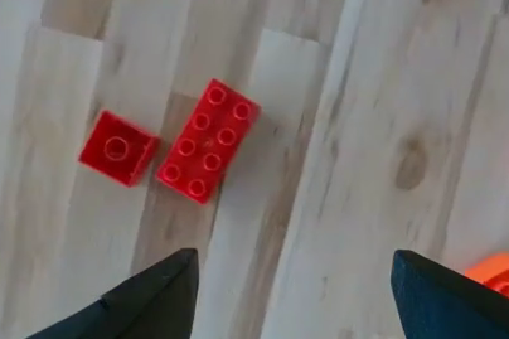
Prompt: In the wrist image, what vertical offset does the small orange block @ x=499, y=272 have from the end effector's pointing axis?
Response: 6.5 centimeters down.

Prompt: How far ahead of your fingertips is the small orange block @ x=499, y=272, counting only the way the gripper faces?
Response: About 11.1 centimeters.

